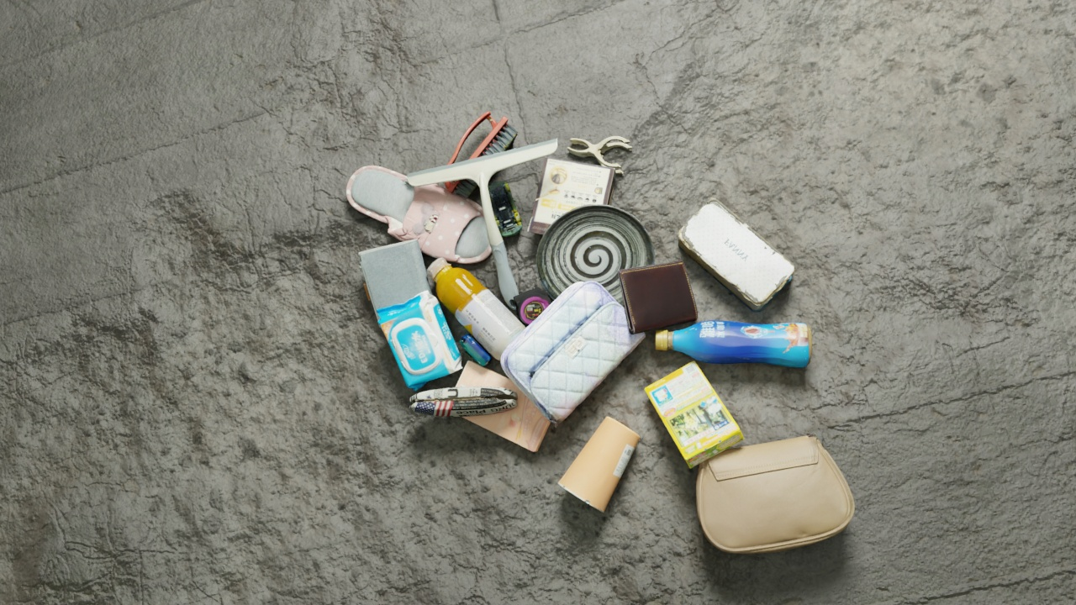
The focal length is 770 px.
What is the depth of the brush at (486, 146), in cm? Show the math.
Edge pixels: (506, 117), (446, 190)
Actual size parallel to the image plane ≈ 15.2 cm
Apparent size = √((506 - 446)² + (190 - 117)²) = 94 px
Distance from the camera = focal length × actual size / apparent size = 770 × 15.2 / 94 = 124.5 cm
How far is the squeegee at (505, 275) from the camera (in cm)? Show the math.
Edge pixels: (506, 150), (506, 302)
Actual size parallel to the image plane ≈ 23.3 cm
Apparent size = 302 - 150 = 152 px
Distance from the camera = focal length × actual size / apparent size = 770 × 23.3 / 152 = 118.0 cm
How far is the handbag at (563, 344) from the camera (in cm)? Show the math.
Edge pixels: (525, 395), (618, 302)
Actual size parallel to the image plane ≈ 19.4 cm
Apparent size = √((618 - 525)² + (395 - 302)²) = 132 px
Distance from the camera = focal length × actual size / apparent size = 770 × 19.4 / 132 = 113.2 cm
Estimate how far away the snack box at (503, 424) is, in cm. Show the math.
Edge pixels: (456, 383), (548, 429)
Actual size parallel to the image plane ≈ 15.8 cm
Apparent size = √((548 - 456)² + (429 - 383)²) = 103 px
Distance from the camera = focal length × actual size / apparent size = 770 × 15.8 / 103 = 118.1 cm
